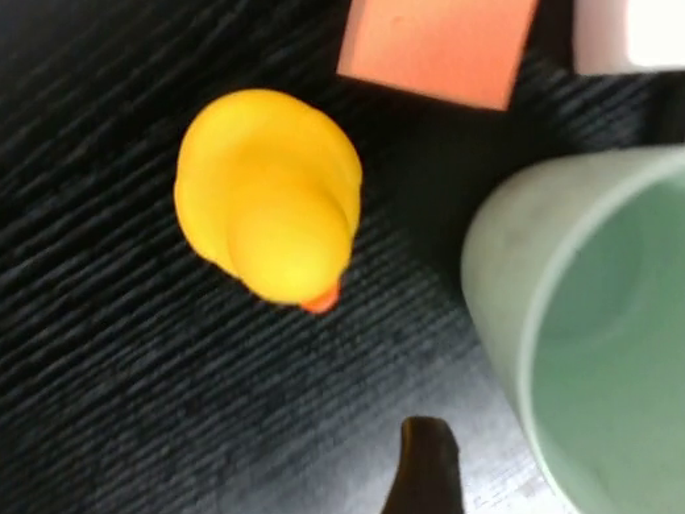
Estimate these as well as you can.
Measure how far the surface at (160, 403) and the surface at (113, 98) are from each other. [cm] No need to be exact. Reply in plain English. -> Straight-line distance, the surface at (160, 403) to the surface at (113, 98): 8 cm.
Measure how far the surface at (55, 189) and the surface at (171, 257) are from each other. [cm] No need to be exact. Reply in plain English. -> Straight-line distance, the surface at (55, 189) to the surface at (171, 257): 3 cm.
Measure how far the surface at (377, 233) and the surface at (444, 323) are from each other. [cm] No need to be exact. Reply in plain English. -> Straight-line distance, the surface at (377, 233) to the surface at (444, 323): 3 cm.
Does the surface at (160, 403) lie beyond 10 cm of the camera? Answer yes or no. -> Yes.
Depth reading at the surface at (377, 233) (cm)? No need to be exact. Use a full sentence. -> The scene depth at the surface at (377, 233) is 23 cm.
